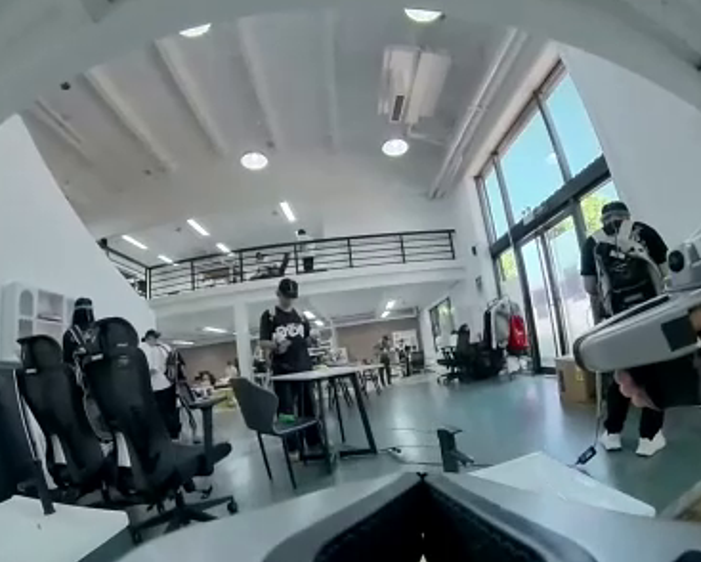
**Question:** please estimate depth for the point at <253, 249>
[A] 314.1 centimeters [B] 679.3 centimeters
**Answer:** B

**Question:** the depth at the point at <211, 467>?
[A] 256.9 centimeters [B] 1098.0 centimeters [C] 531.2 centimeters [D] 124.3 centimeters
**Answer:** D

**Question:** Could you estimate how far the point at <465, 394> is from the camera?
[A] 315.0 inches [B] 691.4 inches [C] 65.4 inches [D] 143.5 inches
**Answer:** D

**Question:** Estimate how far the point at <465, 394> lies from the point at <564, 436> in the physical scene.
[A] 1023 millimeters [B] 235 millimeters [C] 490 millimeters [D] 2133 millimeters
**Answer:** D

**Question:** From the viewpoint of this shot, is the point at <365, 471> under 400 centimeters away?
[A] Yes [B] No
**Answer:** A

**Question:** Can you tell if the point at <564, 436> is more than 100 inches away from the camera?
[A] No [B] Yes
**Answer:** A

